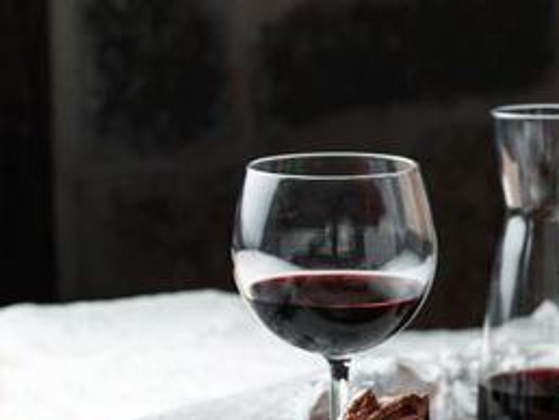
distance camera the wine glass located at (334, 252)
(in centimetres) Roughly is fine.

147 centimetres

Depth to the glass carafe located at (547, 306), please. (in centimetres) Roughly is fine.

168 centimetres

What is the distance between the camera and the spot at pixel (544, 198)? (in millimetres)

1669 millimetres

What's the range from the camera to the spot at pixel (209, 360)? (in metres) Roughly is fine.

2.06 metres

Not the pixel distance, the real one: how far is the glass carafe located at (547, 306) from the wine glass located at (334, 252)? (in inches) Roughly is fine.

9 inches

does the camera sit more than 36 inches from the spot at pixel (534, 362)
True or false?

true

